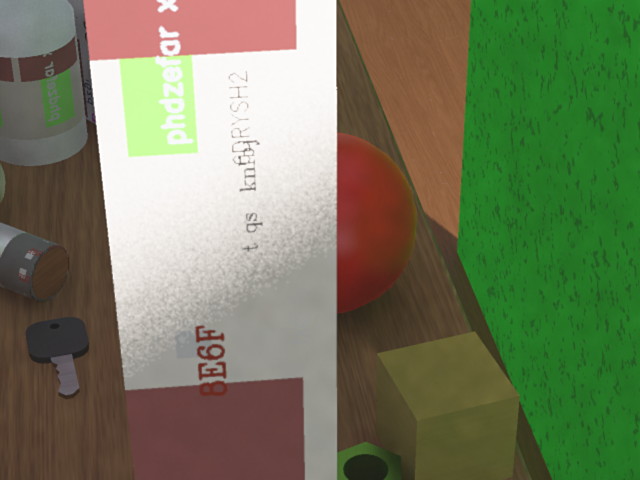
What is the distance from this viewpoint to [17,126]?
2.375 feet

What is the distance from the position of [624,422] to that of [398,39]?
114.5 cm

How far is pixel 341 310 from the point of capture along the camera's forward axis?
0.615m

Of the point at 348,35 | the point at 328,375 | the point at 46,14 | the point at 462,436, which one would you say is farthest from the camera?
the point at 348,35

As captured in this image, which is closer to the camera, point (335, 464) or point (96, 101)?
point (96, 101)

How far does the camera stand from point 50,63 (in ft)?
2.330

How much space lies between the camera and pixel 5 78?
710 millimetres

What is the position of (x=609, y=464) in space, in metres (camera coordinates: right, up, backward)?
(0.253, -0.196, -1.299)

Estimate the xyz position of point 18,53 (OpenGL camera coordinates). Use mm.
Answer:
(-142, 88, -701)

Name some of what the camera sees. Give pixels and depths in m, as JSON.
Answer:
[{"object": "block", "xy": [447, 410], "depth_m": 0.524}]

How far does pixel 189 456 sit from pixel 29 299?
29.2cm

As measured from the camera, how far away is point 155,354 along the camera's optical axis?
1.151 ft

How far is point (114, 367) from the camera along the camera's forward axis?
60.7cm

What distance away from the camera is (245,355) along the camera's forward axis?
0.354m

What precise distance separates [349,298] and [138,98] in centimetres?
30.3

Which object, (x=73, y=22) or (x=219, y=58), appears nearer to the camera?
(x=219, y=58)

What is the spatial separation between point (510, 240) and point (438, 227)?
30.6cm

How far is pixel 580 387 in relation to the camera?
136.2cm
